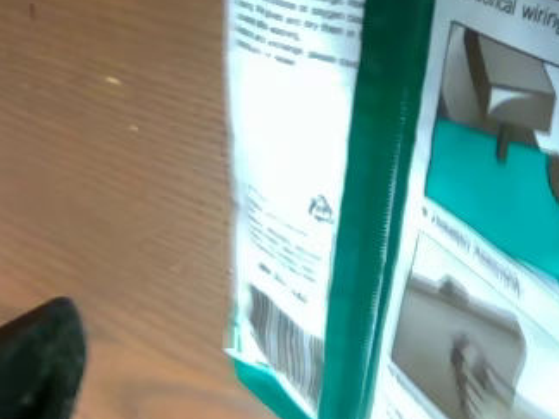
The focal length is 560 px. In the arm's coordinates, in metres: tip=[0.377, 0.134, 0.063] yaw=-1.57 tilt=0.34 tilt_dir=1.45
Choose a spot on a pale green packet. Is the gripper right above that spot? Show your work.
Pale green packet: at (499, 171)
Going straight down, the gripper lands at: (426, 209)
Gap right in the image ≈ 0.017 m
Gap up in the image ≈ 0.013 m
Image right, in the arm's axes = (cos(yaw), sin(yaw)) = (cos(-1.57), sin(-1.57)) = (0.001, -1.000)
Image up, in the arm's axes = (-sin(yaw), cos(yaw)) = (1.000, 0.001)
Move = gap right · image right + gap up · image up = 0.017 · (0.001, -1.000) + 0.013 · (1.000, 0.001) = (0.013, -0.017) m
Goal = tip + move = (0.377, 0.134) + (0.013, -0.017) = (0.390, 0.117) m
Distance to move = √(0.013² + (-0.017)²) = 0.021 m
Lined up (within 0.02 m)? 0.021 ≥ 0.02, so no
